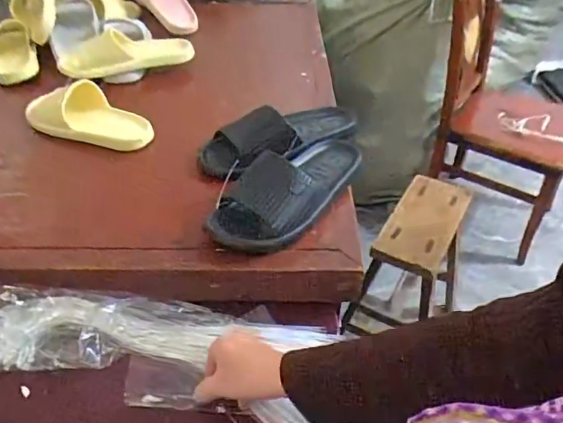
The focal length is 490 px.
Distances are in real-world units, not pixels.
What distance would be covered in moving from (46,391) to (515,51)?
2.738 m

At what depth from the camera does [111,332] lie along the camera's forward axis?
1.899 ft

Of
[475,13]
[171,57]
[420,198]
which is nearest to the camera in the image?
[171,57]

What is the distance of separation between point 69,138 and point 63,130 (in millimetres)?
16

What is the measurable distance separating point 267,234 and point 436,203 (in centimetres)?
77.2

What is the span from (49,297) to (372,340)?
401 millimetres

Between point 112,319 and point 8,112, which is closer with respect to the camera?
point 112,319

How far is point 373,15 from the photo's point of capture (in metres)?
1.585

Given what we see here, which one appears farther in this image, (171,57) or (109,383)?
(171,57)

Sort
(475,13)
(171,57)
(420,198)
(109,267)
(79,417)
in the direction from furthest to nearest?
(475,13) → (420,198) → (171,57) → (109,267) → (79,417)

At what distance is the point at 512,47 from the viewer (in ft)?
8.391

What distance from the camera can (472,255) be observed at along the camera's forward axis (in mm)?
1778

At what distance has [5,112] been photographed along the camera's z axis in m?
1.005

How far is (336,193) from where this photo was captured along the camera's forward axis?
0.686 meters

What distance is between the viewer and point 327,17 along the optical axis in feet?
5.026

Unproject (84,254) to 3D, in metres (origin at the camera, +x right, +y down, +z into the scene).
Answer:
(-0.246, 0.053, 0.606)

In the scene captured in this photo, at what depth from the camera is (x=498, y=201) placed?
76.98 inches

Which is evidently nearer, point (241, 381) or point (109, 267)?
point (241, 381)

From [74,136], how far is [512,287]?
1.492 metres

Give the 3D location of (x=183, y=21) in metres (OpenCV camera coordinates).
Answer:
(-0.223, -0.432, 1.110)

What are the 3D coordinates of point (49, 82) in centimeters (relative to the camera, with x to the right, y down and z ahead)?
(-47.6, -26.5, 99.6)

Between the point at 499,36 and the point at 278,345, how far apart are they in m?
2.348

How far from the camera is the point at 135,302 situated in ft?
1.942
